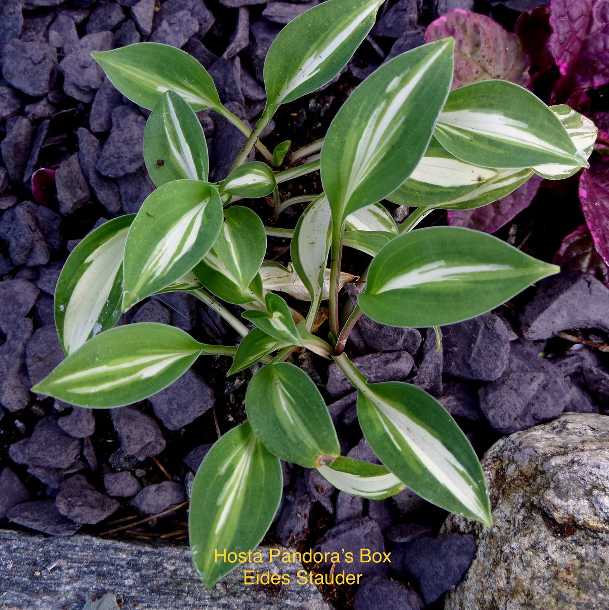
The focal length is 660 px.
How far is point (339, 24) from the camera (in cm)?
22.8
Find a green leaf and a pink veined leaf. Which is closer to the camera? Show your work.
Green leaf: pixel (444, 276), depth ~ 18.9 cm
Pink veined leaf: pixel (481, 49), depth ~ 27.3 cm
Compare the depths: 18.9 < 27.3
Answer: green leaf
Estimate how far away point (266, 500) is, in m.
0.213
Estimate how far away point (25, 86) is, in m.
0.292
